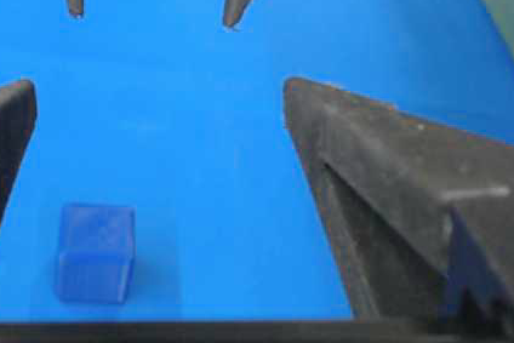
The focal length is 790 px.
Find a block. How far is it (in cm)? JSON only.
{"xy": [96, 246], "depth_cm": 40.9}
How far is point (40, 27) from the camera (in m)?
0.615
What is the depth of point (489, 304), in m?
0.078
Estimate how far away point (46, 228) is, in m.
0.465
